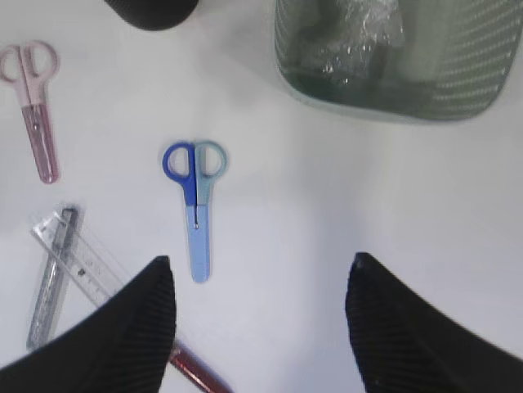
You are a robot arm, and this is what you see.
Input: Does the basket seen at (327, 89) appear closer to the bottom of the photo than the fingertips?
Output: No.
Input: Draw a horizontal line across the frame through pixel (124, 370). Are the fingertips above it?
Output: Yes.
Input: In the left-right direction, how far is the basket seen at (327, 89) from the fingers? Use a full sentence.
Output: The arm's lateral step to align the jaws with the basket seen at (327, 89) is 6.2 cm to the right.
